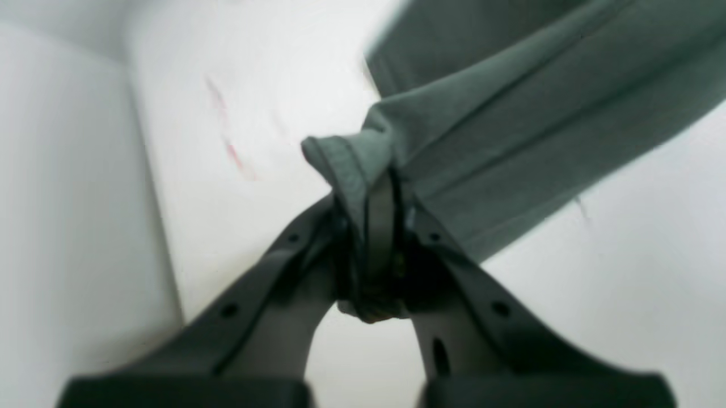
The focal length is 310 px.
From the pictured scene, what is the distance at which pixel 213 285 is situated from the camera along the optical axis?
1.281 ft

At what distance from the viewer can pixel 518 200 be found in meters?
0.216

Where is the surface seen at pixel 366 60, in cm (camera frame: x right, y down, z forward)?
(-0.3, -15.1, 31.6)

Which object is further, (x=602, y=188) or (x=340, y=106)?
(x=340, y=106)

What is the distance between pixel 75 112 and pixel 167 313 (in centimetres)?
36.0

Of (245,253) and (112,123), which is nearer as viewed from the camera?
(245,253)

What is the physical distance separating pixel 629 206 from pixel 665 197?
2.0 centimetres

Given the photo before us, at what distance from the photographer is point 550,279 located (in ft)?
0.738

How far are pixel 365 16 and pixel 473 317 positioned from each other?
1.122ft

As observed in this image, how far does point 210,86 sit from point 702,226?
0.530 m

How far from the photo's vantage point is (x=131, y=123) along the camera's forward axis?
0.545 metres

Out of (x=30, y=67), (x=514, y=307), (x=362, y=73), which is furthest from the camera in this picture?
(x=30, y=67)

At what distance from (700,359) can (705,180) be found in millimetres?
111

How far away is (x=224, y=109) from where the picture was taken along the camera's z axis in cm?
41.3

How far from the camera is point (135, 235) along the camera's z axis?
516 mm

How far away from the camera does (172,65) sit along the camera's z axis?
48.3 cm

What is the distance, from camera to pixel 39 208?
0.429m

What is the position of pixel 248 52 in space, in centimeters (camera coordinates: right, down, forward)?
(-15.8, -20.2, 40.2)

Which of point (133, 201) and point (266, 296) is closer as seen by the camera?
point (266, 296)

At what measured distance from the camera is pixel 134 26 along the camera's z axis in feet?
1.833

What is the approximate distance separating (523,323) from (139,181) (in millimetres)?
646

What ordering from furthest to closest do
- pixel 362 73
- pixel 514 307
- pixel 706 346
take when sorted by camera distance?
pixel 362 73
pixel 706 346
pixel 514 307

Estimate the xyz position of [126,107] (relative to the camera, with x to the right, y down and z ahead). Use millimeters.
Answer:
(-432, -177, 544)
